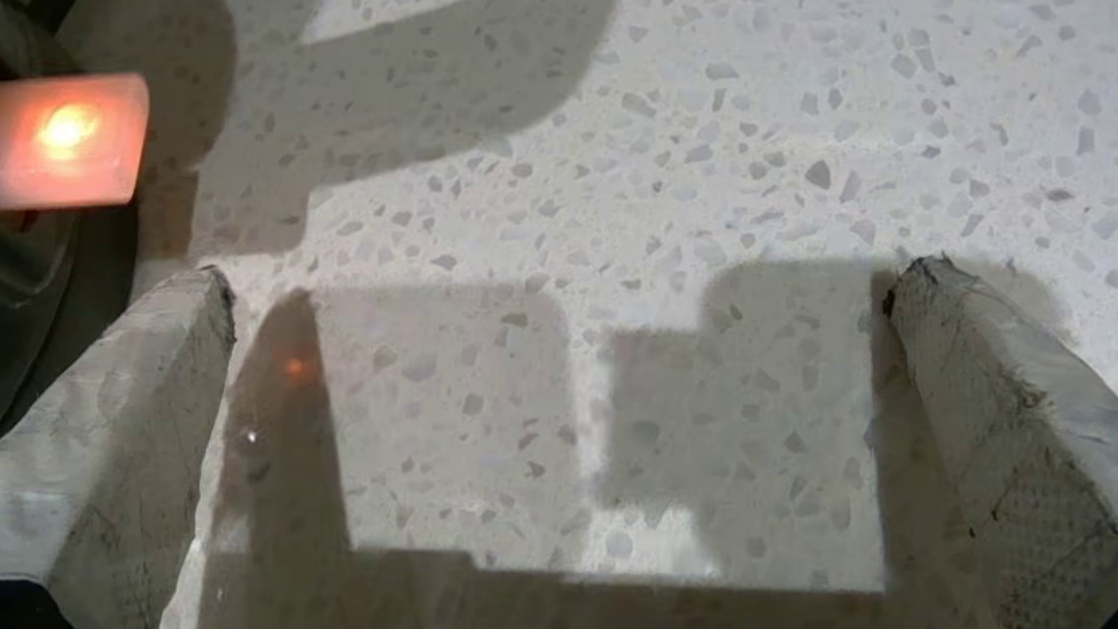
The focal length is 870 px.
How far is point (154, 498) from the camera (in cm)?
9.4
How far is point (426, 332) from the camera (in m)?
0.14
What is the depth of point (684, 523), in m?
0.12
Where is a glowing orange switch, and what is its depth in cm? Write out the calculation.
Location: (48, 137)
Opposite edges: (45, 80), (51, 208)
Size in the image = √((51 - 45)² + (208 - 80)²) = 128 px
Real size ≈ 1.7 cm
Distance from the camera = focal length × real size / size in the image = 870 × 1.7 / 128 = 11.6 cm
